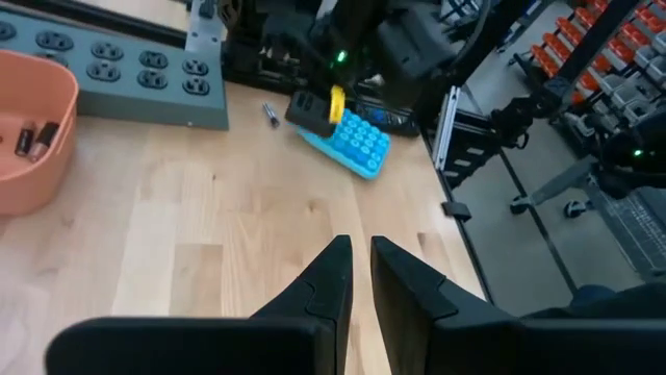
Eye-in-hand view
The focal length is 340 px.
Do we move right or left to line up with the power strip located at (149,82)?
Left.
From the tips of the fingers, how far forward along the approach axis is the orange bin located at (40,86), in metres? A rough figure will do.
~0.26 metres.
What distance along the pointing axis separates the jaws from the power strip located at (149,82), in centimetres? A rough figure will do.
~34 centimetres.
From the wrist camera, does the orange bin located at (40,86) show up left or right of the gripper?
Left.
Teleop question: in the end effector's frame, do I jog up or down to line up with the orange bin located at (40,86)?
Up.
